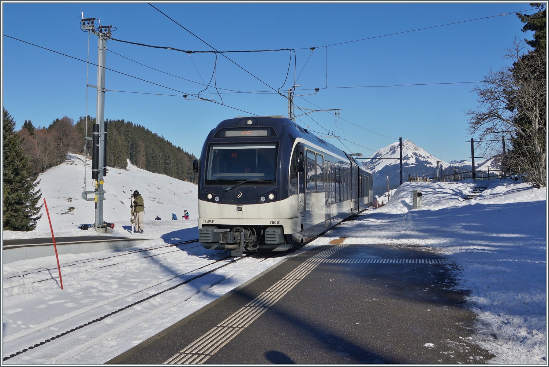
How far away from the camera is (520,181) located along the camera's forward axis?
32906 mm

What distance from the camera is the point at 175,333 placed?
198 inches

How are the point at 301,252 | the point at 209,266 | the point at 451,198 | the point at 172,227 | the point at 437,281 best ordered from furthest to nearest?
the point at 451,198 → the point at 172,227 → the point at 301,252 → the point at 209,266 → the point at 437,281

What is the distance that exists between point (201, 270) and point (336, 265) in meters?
2.97

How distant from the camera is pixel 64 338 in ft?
16.1

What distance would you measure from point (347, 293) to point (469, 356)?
2777 millimetres

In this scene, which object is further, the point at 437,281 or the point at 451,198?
the point at 451,198

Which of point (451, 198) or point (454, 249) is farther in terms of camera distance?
point (451, 198)

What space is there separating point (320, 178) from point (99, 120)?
8940 mm

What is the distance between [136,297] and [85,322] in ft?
4.29

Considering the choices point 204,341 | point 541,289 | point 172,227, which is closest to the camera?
point 204,341

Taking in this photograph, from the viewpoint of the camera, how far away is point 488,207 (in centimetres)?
2189

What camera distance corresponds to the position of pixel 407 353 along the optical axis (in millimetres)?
4223

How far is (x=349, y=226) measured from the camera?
63.8ft

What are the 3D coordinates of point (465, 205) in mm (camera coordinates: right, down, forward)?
(11383, 1310, 25312)

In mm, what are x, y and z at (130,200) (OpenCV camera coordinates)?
(-24897, 2966, 73188)

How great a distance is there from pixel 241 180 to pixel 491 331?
6496mm

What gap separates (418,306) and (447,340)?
134 cm

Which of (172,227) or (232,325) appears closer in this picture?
(232,325)

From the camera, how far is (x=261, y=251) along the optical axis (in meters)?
11.8

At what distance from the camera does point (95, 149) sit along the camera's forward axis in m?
15.9

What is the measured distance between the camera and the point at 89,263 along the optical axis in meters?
10.2

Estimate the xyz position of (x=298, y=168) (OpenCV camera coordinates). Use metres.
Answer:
(0.59, -0.38, 10.57)
